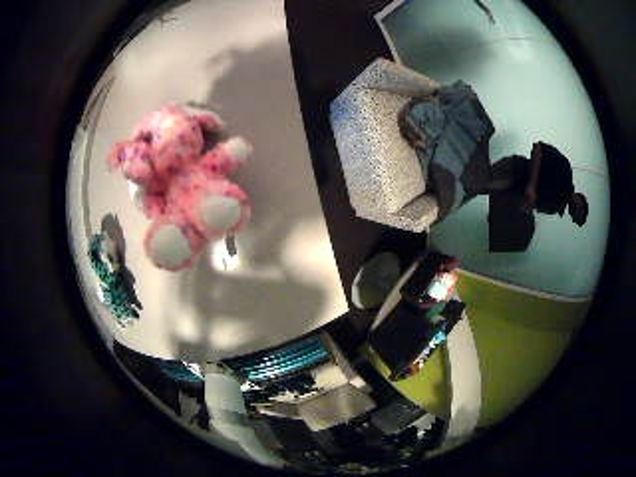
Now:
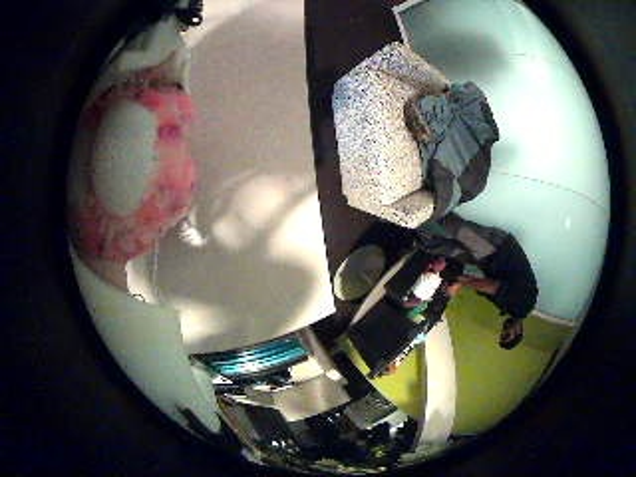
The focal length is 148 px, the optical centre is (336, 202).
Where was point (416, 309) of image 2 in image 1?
[433, 309]
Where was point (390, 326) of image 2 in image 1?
[409, 328]
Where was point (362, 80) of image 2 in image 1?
[356, 99]
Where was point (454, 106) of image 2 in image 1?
[445, 108]
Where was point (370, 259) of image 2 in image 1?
[384, 266]
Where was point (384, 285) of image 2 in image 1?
[399, 290]
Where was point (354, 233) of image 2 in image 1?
[366, 243]
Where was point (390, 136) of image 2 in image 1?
[389, 148]
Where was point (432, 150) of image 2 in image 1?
[430, 154]
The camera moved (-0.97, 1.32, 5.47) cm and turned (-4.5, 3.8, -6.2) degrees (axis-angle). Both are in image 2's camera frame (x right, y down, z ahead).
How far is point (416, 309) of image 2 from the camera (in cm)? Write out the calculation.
In image 1: (433, 309)
Lens distortion: too large to triangulate
Estimated depth ≈ 71.3 cm
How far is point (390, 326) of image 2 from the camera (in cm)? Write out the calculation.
In image 1: (409, 328)
Lens distortion: too large to triangulate
Estimated depth ≈ 60.7 cm
